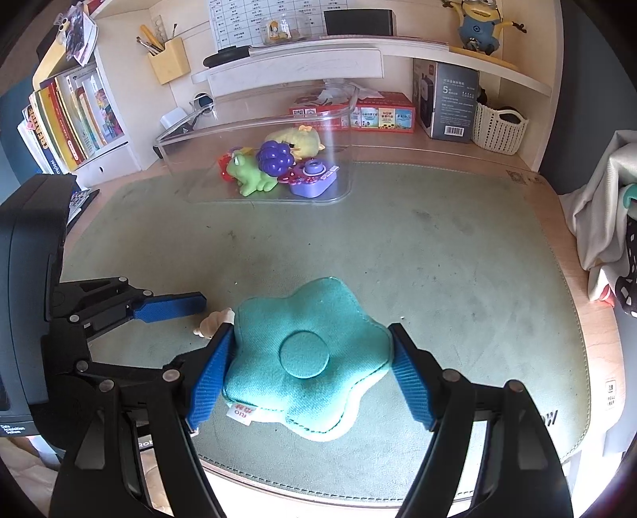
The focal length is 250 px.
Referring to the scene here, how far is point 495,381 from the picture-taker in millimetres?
116

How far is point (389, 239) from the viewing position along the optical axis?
0.207 metres

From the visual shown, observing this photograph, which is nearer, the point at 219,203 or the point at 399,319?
the point at 399,319

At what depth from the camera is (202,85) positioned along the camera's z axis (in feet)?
1.383

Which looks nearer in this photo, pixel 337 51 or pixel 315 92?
pixel 337 51

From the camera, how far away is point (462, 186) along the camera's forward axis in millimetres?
246

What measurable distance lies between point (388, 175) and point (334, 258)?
0.140 m

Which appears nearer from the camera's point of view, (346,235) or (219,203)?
(346,235)

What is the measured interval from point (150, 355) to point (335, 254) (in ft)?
0.597

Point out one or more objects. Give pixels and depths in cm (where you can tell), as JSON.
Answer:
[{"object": "green desk mat", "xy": [438, 259], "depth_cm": 18.6}, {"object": "green frog", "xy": [251, 175], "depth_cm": 26.1}, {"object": "white basket", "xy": [498, 128], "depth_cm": 26.4}, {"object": "clear plastic container", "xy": [342, 120]}, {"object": "teal flower-shaped cushion", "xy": [307, 359], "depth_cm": 9.7}, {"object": "red box", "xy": [378, 114], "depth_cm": 33.8}]

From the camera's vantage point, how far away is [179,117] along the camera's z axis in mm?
444

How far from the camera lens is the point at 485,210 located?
217 millimetres

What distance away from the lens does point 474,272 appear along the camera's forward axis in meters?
0.172

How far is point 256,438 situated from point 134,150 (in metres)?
0.563

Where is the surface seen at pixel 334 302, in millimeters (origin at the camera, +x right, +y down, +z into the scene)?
(10, 20, 111)

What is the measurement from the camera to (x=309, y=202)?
25.3 cm

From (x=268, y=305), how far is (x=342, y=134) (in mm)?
162

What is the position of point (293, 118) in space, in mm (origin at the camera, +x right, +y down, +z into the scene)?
(-15, -114, 174)
